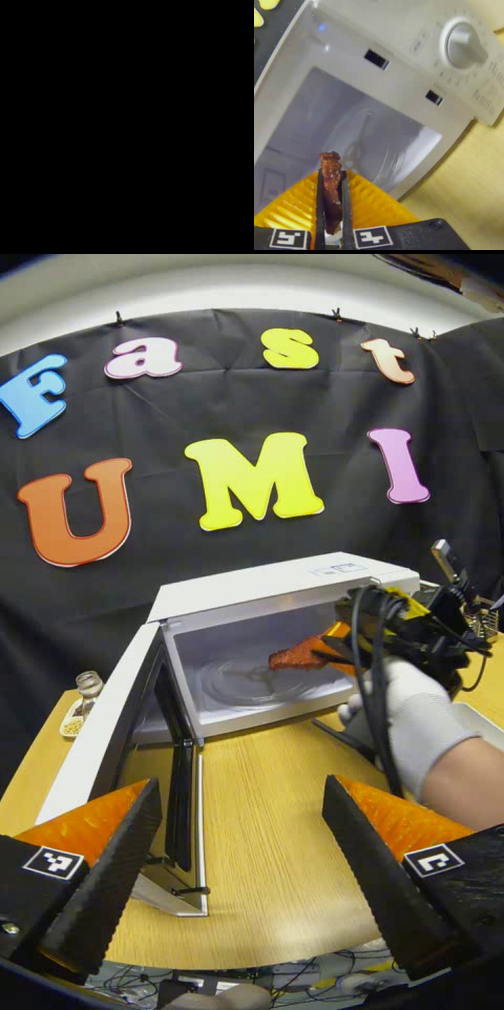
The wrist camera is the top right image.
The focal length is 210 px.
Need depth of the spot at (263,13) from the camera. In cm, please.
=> 45.1 centimeters
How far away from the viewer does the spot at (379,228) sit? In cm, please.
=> 7.8 centimeters
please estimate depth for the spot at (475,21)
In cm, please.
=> 14.8 centimeters
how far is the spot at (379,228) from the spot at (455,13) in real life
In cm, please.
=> 17.2 centimeters
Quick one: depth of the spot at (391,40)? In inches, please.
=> 5.2 inches
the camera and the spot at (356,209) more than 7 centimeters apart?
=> Yes
